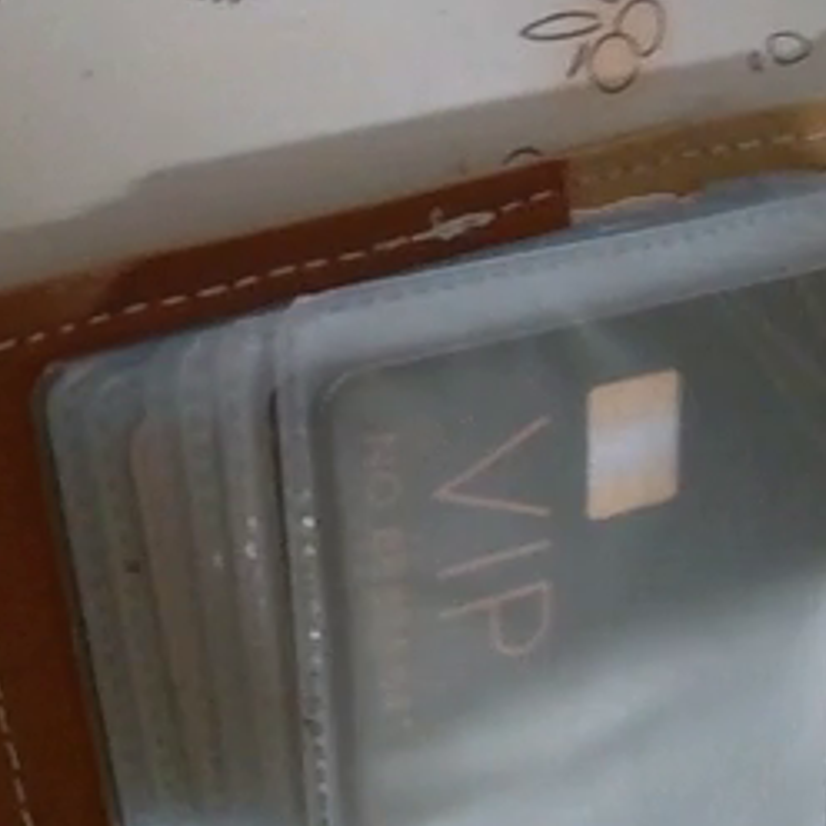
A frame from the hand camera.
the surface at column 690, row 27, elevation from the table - 0 millimetres
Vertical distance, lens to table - 89 millimetres
